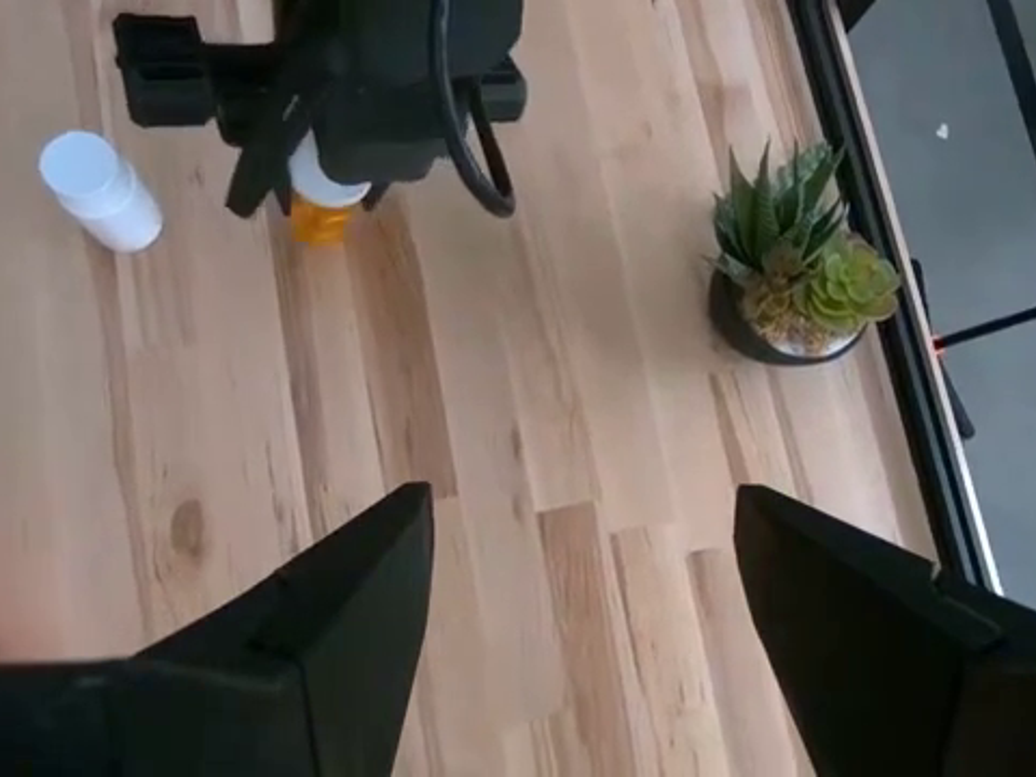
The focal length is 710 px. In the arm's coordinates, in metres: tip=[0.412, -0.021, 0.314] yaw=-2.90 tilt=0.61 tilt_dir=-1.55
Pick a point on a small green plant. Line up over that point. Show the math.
Small green plant: pixel (814, 281)
Spot straight below the gripper: (462, 545)
Gap right in the image ≈ 0.199 m
Gap up in the image ≈ 0.152 m
Image right, in the arm's axes = (cos(yaw), sin(yaw)) = (cos(-2.90), sin(-2.90)) = (-0.971, -0.239)
Image up, in the arm's axes = (-sin(yaw), cos(yaw)) = (0.239, -0.971)
Move = gap right × image right + gap up × image up = 0.199 × (-0.971, -0.239) + 0.152 × (0.239, -0.971) = (-0.157, -0.195) m
New position = tip + move = (0.412, -0.021) + (-0.157, -0.195) = (0.255, -0.216) m
Distance to move = √((-0.157)² + (-0.195)²) = 0.250 m
Lined up before moving (within 0.02 m)? 0.250 ≥ 0.02, so no
